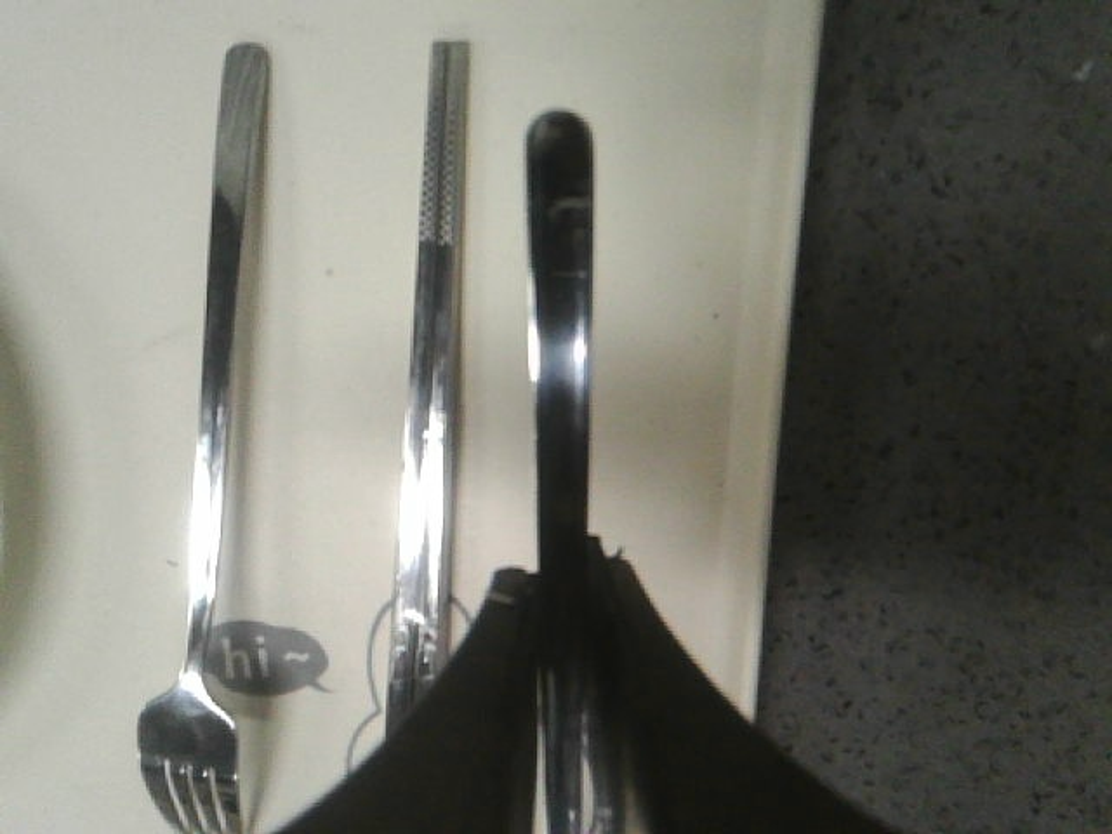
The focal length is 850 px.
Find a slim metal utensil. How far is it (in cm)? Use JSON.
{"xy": [423, 574], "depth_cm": 19.7}
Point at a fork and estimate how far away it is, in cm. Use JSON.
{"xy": [186, 737], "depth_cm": 19.6}
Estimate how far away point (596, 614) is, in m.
0.098
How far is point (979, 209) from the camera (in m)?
0.172
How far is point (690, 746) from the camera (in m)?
0.072
